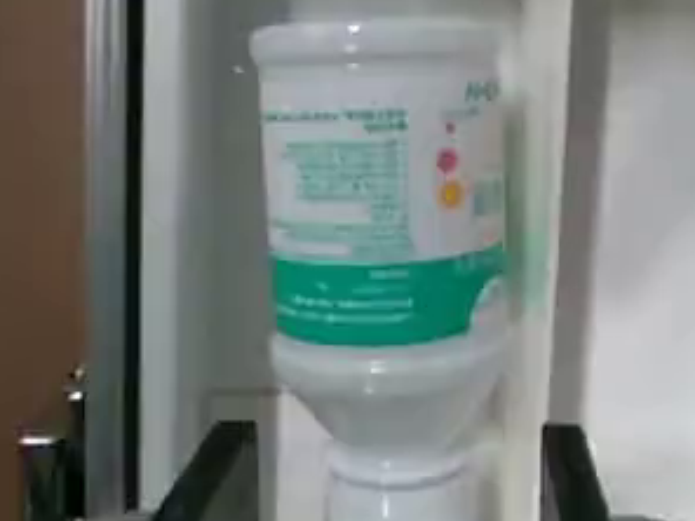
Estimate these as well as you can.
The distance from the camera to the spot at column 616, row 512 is 20.5 cm.
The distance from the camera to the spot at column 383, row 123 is 14.8 cm.
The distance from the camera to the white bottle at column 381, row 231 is 15.0 cm.
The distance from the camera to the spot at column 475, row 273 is 15.5 cm.
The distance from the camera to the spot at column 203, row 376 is 18.6 cm.
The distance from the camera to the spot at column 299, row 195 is 15.2 cm.
